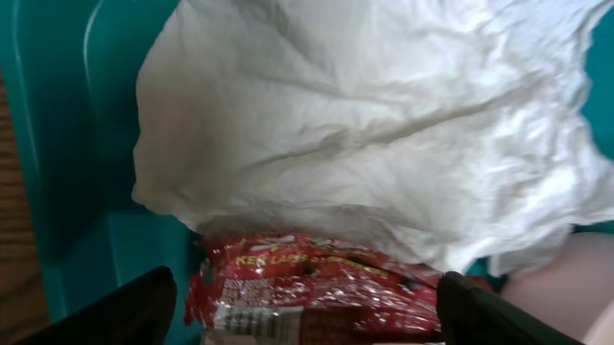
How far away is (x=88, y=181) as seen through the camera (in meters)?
0.11

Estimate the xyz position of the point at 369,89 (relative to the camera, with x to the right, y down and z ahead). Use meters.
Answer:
(0.021, -0.029, 0.109)

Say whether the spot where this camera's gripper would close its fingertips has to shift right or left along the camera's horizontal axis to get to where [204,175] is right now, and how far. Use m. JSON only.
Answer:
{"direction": "left", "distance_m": 0.033}

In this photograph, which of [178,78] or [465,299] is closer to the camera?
[465,299]

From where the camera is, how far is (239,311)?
0.358ft

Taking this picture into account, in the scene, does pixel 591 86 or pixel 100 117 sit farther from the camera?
pixel 591 86

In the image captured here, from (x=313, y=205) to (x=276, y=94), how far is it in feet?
0.13

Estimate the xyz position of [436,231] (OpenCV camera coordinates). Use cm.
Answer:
(4.3, 1.9, 10.4)

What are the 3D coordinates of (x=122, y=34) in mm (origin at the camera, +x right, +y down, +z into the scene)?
(-62, -47, 103)

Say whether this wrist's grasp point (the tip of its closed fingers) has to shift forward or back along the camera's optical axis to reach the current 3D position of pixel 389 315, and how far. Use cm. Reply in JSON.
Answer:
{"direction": "forward", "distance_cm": 2.0}

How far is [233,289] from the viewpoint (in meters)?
0.11

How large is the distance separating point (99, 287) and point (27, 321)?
0.03 m

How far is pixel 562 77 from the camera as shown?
135 mm

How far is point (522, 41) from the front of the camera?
5.01 inches

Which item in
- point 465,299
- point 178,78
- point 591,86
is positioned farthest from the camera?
point 591,86

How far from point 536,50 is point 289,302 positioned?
0.472ft

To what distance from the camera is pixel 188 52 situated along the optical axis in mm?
99

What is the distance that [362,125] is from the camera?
0.11 m

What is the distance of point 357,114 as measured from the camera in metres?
0.11

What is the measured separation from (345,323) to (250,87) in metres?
0.09

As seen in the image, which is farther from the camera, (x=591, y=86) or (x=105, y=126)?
(x=591, y=86)

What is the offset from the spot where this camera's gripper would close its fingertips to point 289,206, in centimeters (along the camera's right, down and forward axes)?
(-0.5, -2.3, 0.3)

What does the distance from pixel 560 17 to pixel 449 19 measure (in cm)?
5.7

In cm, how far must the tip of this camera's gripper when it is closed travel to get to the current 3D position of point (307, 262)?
1.4

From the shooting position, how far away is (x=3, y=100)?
0.10 meters

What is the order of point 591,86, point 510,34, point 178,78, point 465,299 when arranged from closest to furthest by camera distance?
point 465,299 → point 178,78 → point 510,34 → point 591,86

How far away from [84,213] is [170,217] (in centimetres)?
2.8
